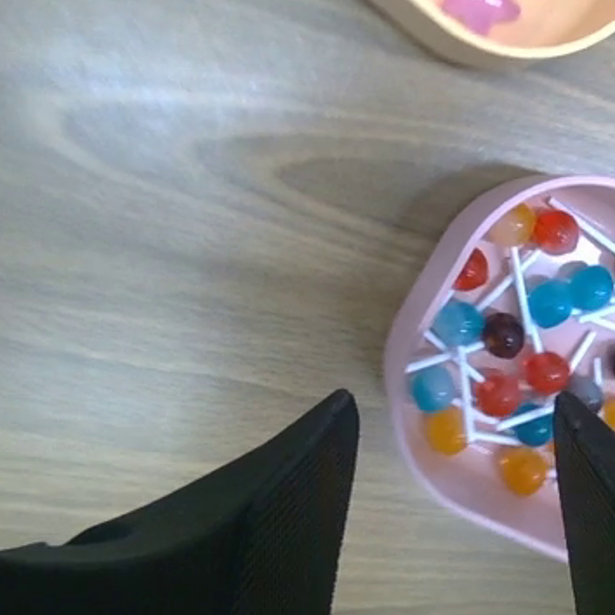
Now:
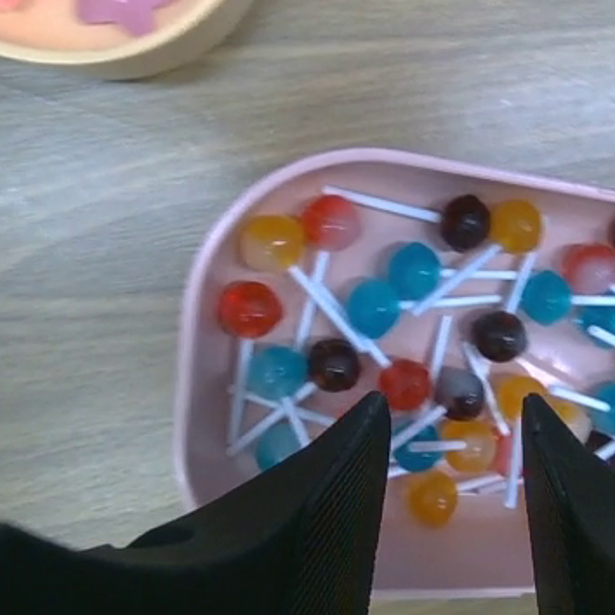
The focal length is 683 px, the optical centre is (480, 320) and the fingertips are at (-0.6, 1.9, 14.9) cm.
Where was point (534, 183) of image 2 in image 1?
out of view
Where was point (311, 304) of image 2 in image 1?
[508, 283]
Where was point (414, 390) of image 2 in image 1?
[554, 379]
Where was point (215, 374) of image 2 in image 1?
[417, 306]
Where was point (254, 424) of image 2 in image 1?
[422, 358]
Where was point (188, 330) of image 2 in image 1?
[426, 269]
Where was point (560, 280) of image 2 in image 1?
out of view
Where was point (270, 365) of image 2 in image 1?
[460, 316]
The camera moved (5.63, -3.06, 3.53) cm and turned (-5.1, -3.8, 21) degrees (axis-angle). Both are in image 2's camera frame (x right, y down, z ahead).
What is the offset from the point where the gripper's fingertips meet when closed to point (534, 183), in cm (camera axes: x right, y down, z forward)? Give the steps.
Same point in image 1: out of view, so can't triangulate
Estimated depth: about 17.0 cm
Right of the camera = (x - centre x) * depth / focal length = (534 - 480) * 17.0 / 683 = 1.3 cm
Down from the camera = (y - centre y) * depth / focal length = (183 - 320) * 17.0 / 683 = -3.4 cm
From the fingertips = (right, down, depth) - fingertips = (1.3, -3.4, 17.0) - (-0.6, 1.9, 14.9) = (1.9, -5.3, 2.1) cm
Between the fingers? no
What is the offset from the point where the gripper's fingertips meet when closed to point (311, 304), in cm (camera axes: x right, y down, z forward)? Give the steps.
Same point in image 1: (508, 283)
Lens distortion: small
With the camera's turn undone = (508, 283) rotated by (5.1, 3.8, -21) degrees = (527, 207)
Parallax in x = 527 - 311 = 216 px
Pixels from centre = 527 - 480 = 47 px
Depth = (focal length * move right - pixels from centre * move ahead) / parallax = (683 * 5.63 - 47 * 3.53) / 216 = (3845.29 - 165.91) / 216 = 3679.38 / 216 = 17.0 cm
Right of the camera = (x - centre x) * depth / focal length = (311 - 480) * 17.0 / 683 = -4.2 cm
Down from the camera = (y - centre y) * depth / focal length = (304 - 320) * 17.0 / 683 = -0.4 cm
From the fingertips = (right, down, depth) - fingertips = (-4.2, -0.4, 17.0) - (-0.6, 1.9, 14.9) = (-3.6, -2.3, 2.1) cm
Between the fingers? no
